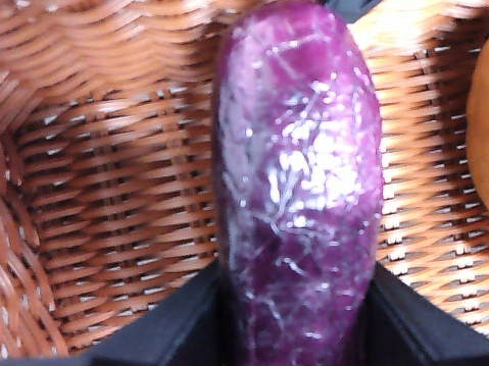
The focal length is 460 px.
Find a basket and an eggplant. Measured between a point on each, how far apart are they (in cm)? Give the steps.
Basket: pixel (92, 24), depth ≈ 11.8 cm
Eggplant: pixel (298, 120), depth ≈ 8.0 cm
Offset in the image plane ≈ 5.9 cm
Depth offset = 11.8 − 8.0 = 3.8 cm
Total distance = √(offset in the image plane² + depth offset²) = √(5.9² + 3.8²) = 7.0 cm
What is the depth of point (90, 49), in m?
0.128
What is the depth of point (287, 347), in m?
0.088
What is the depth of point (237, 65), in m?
0.081
